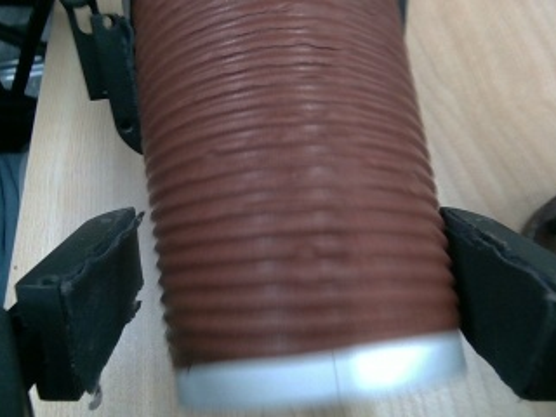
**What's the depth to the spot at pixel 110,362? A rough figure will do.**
Approximately 17 cm.

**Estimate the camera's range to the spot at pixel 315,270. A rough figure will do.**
Somewhere near 7 cm.

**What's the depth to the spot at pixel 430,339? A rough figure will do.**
8 cm from the camera.

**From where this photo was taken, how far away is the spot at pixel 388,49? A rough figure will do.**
The camera is 9 cm from the spot at pixel 388,49.

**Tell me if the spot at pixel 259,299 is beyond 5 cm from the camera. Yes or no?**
yes

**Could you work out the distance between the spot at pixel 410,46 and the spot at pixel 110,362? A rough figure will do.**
About 25 cm.

